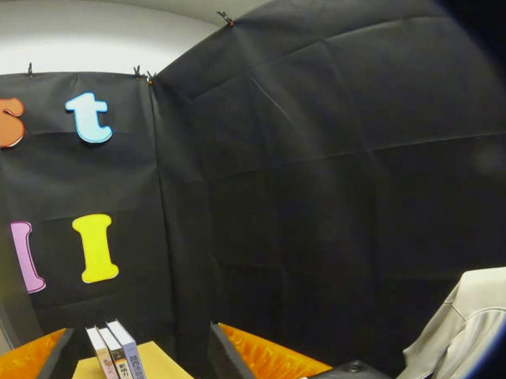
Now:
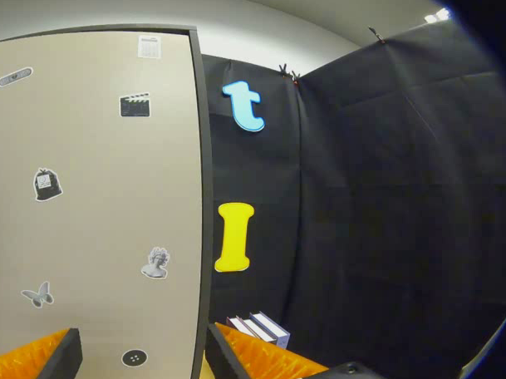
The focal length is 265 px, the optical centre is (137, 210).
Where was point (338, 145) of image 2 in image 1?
[190, 139]
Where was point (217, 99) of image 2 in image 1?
[59, 116]
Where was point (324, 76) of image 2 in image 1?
[174, 72]
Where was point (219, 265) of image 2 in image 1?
[86, 277]
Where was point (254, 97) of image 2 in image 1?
[101, 107]
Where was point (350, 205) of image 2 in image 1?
[209, 198]
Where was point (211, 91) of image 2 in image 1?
[53, 109]
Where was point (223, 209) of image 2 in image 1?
[77, 223]
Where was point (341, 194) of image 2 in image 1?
[199, 188]
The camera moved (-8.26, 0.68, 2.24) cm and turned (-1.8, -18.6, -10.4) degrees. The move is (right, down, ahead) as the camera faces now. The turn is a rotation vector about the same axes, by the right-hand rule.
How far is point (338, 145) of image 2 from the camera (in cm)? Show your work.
Same point in image 1: (190, 139)
Lens distortion: too large to triangulate
Estimated depth ≈ 29.3 cm
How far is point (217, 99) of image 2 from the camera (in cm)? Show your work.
Same point in image 1: (59, 116)
Lens distortion: too large to triangulate
Estimated depth ≈ 35.3 cm
